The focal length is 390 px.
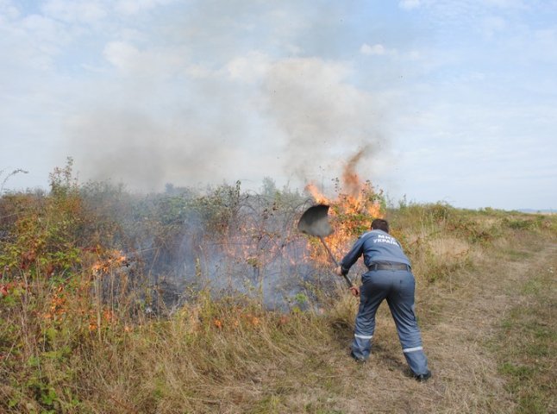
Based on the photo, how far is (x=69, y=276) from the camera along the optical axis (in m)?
5.14

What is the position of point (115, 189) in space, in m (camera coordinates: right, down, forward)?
(-5.00, -0.54, 12.09)

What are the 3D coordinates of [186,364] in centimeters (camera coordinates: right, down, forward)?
(-99, 170, 425)

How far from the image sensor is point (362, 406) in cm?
378

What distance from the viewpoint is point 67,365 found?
365 centimetres

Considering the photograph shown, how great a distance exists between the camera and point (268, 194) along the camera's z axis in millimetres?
8875

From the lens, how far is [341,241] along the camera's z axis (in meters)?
8.59

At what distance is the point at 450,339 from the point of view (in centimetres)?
561

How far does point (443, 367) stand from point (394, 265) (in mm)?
1346

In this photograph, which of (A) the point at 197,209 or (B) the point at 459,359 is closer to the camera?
(B) the point at 459,359

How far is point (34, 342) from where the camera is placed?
362cm

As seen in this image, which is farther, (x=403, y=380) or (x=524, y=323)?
(x=524, y=323)

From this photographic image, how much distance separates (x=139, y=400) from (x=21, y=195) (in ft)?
29.8

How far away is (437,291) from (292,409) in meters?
5.54

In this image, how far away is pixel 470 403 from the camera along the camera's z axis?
3811 millimetres

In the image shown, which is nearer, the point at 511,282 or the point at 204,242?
the point at 204,242

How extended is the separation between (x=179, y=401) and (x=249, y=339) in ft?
5.09

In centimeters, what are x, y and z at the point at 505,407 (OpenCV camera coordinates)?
(216, 190, 373)

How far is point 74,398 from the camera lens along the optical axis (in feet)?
11.2

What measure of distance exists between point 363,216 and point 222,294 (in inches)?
167

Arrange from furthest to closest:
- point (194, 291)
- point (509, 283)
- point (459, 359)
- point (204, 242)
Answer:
point (509, 283), point (204, 242), point (194, 291), point (459, 359)

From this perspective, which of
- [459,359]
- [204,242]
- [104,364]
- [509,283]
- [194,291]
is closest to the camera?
[104,364]

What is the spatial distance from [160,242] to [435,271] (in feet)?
21.4
